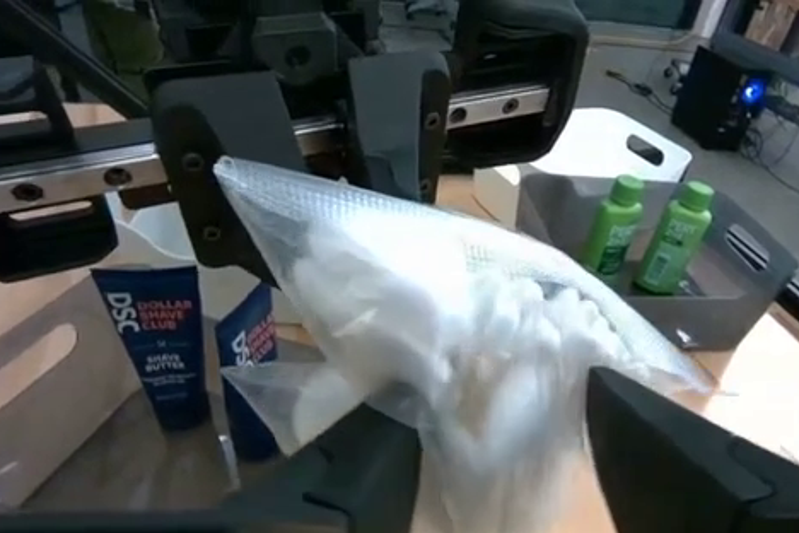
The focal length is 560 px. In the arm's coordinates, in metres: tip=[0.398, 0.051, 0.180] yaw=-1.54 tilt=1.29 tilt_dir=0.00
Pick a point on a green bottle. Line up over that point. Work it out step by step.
Green bottle: at (688, 216)
Going straight down, the gripper lands at: (516, 397)
Gap right in the image: about 0.182 m
Gap up in the image: about 0.325 m
Image right, in the arm's axes = (cos(yaw), sin(yaw)) = (cos(-1.54), sin(-1.54)) = (0.031, -1.000)
Image up, in the arm's axes = (-sin(yaw), cos(yaw)) = (1.000, 0.031)
Move = gap right * image right + gap up * image up = 0.182 * (0.031, -1.000) + 0.325 * (1.000, 0.031) = (0.331, -0.172) m
New position = tip + move = (0.398, 0.051) + (0.331, -0.172) = (0.729, -0.121) m
Distance to move = sqrt(0.331^2 + (-0.172)^2) = 0.373 m
Lined up before moving (within 0.02 m)? 0.373 >= 0.02, so no
